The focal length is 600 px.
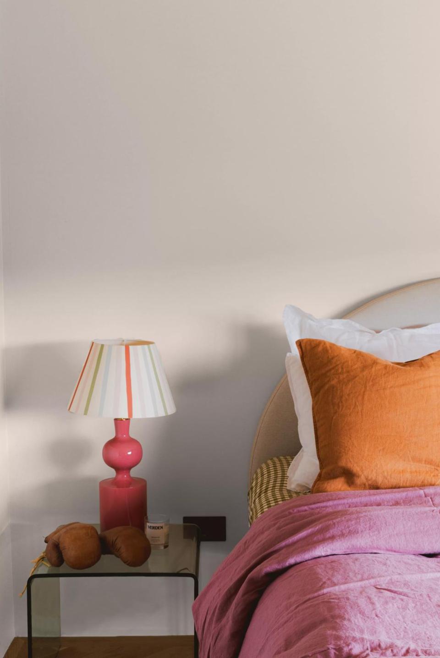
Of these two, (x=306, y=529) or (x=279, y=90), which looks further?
(x=279, y=90)

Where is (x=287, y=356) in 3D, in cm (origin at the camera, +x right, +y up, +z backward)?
(20, -8, -181)

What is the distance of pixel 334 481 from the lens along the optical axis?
57.5 inches

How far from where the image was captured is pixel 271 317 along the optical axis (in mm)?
2047

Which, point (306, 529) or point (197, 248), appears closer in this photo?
point (306, 529)

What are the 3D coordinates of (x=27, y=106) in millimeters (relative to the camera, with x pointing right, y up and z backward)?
(-634, 735, -1980)

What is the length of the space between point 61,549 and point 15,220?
1.06m

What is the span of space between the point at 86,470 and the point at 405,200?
143 cm

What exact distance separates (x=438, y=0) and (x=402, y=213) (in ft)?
2.28

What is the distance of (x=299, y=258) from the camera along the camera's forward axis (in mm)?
2037

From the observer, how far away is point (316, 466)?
5.34ft

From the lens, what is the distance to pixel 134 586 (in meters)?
2.08

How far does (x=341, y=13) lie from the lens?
196cm

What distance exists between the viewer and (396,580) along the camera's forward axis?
1.03 metres

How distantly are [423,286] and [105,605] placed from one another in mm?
1537

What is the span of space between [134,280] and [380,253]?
845mm

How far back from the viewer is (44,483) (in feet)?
6.77

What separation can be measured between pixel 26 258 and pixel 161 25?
34.8 inches

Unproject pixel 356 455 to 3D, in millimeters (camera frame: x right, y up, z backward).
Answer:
(330, -306, -1455)

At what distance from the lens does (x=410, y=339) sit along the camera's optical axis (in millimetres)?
1787
